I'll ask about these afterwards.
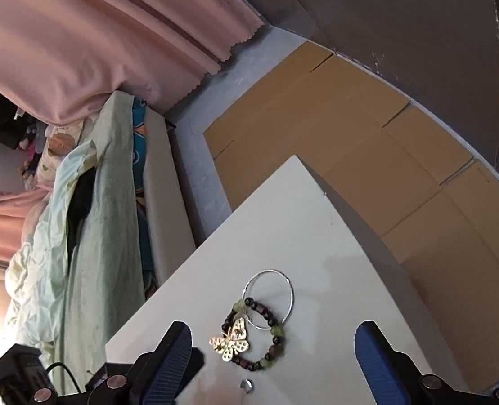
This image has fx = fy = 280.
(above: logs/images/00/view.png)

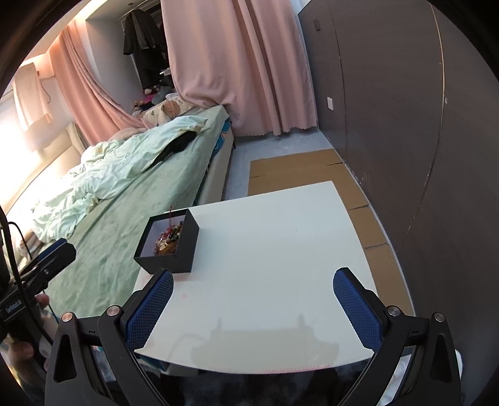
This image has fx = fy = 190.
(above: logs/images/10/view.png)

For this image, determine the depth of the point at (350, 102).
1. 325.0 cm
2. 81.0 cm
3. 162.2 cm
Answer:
2
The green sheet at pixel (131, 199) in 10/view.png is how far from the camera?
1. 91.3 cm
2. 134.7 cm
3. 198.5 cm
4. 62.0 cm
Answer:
4
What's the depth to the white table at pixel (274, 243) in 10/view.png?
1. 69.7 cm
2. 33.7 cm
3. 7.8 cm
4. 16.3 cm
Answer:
2
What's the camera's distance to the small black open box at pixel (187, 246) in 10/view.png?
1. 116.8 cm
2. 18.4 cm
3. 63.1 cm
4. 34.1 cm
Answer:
4
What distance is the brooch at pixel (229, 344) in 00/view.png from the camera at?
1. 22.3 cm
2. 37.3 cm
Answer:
1
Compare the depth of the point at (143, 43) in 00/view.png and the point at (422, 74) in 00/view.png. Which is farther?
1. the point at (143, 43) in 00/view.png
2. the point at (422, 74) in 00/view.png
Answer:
1
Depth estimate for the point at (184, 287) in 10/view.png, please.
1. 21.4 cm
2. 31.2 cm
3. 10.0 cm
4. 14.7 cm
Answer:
2
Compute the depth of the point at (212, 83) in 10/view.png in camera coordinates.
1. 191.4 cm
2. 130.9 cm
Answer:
2
